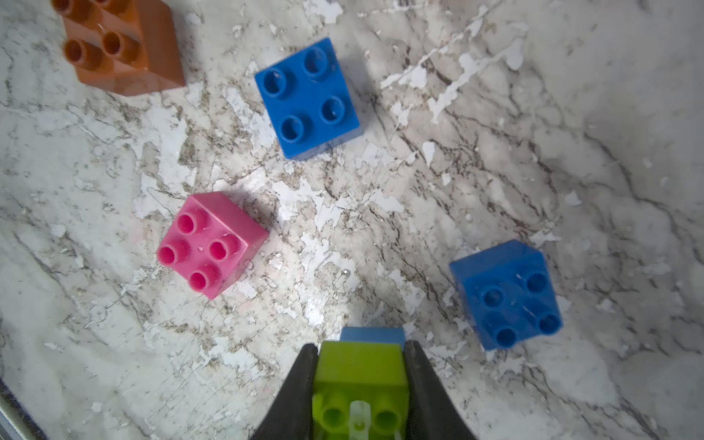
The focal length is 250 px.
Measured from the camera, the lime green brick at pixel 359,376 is 3.1 inches away.
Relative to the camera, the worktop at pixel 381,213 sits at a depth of 4.6 inches.
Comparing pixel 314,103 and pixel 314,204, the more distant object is pixel 314,204.
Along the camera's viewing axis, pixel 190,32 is 4.4 inches out.
